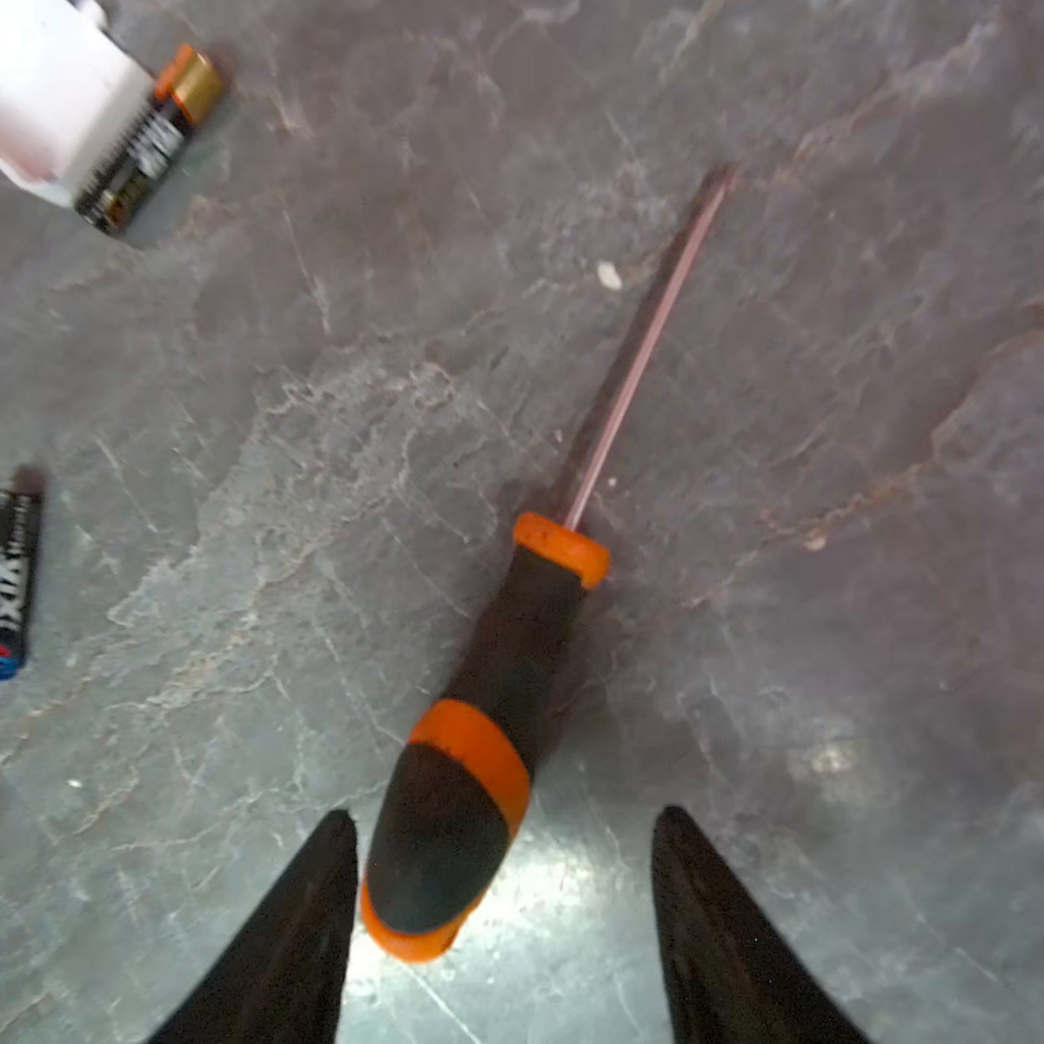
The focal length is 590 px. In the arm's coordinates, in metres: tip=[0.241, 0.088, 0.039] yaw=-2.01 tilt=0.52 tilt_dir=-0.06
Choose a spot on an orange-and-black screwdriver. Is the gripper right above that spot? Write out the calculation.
Orange-and-black screwdriver: pixel (486, 723)
Where the gripper would land: (502, 813)
Error right in the picture ≈ -0.004 m
Error up in the picture ≈ 0.014 m
Picture right, in the arm's axes = (cos(yaw), sin(yaw)) = (cos(-2.01), sin(-2.01)) = (-0.425, -0.905)
Picture up, in the arm's axes = (-sin(yaw), cos(yaw)) = (0.905, -0.425)
Move = error right × picture right + error up × picture up = -0.004 × (-0.425, -0.905) + 0.014 × (0.905, -0.425) = (0.014, -0.002) m
Target = tip + move = (0.241, 0.088) + (0.014, -0.002) = (0.255, 0.086) m
Distance to move = √(0.014² + (-0.002)²) = 0.014 m
Lined up (within 0.02 m)? 0.014 < 0.02, so yes
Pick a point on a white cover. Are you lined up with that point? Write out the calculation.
White cover: pixel (25, 90)
Where the gripper would land: (502, 813)
Error right in the picture ≈ -0.116 m
Error up in the picture ≈ 0.144 m
Picture right, in the arm's axes = (cos(yaw), sin(yaw)) = (cos(-2.01), sin(-2.01)) = (-0.425, -0.905)
Picture up, in the arm's axes = (-sin(yaw), cos(yaw)) = (0.905, -0.425)
Move = error right × picture right + error up × picture up = -0.116 × (-0.425, -0.905) + 0.144 × (0.905, -0.425) = (0.180, 0.044) m
Target = tip + move = (0.241, 0.088) + (0.180, 0.044) = (0.421, 0.132) m
Distance to move = √(0.180² + 0.044²) = 0.185 m
Lined up (within 0.02 m)? 0.185 ≥ 0.02, so no
